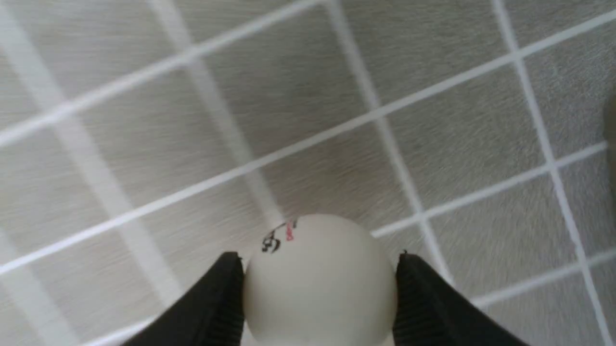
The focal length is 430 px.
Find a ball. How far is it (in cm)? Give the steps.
Position in the image: (321, 294)
Opposite edges: (244, 280), (395, 280)
Size in the image = 395 - 244 = 151 px
Real size ≈ 3.5 cm
Depth = focal length * real size / size in the image = 430 * 3.5 / 151 = 10.0 cm
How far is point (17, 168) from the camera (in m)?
0.15
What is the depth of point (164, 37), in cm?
14.4
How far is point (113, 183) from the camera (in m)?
0.16
